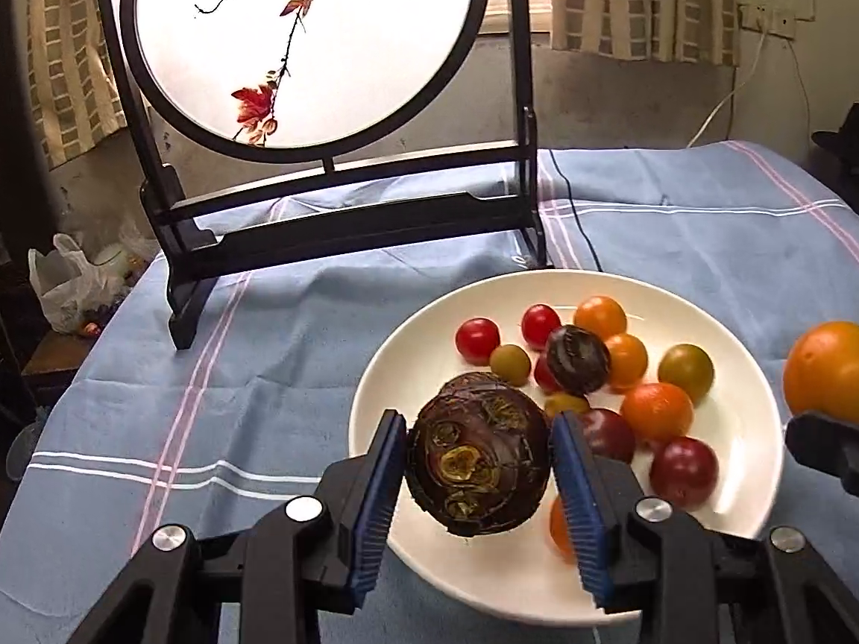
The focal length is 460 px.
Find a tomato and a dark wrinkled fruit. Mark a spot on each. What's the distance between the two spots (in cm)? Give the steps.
Tomato: pixel (476, 336), depth ~ 30.4 cm
Dark wrinkled fruit: pixel (476, 471), depth ~ 11.0 cm
Difference in the image plane ~ 2.3 cm
Depth difference = 30.4 - 11.0 = 19.4 cm
Distance = sqrt(difference in the image plane**2 + depth difference**2) = sqrt(2.3**2 + 19.4**2) = 19.5 cm
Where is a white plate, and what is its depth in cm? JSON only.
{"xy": [514, 575], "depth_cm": 19.9}
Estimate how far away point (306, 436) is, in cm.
28.4
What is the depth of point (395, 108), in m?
0.343
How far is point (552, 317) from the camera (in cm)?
31.2
